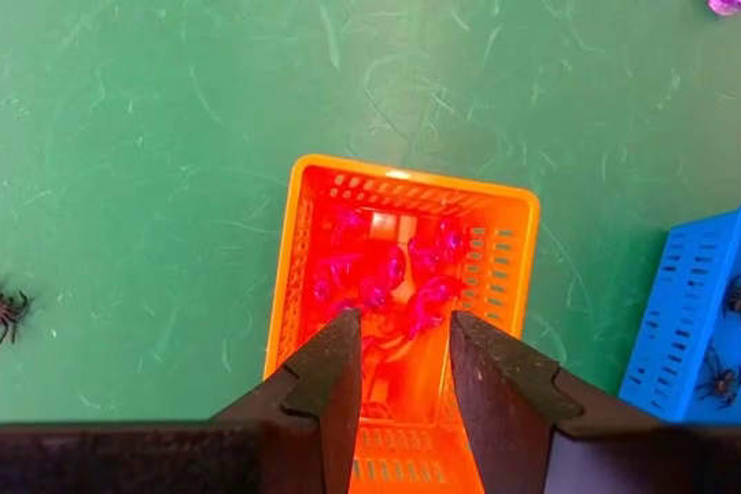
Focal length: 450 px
Would a rightward sideways sweep of the gripper, in the camera's view, be the direction that could clip the black spider at (740, 299)?
yes
From the camera's view, does the black spider at (740, 299) add to the count of things on the gripper's left side?
no
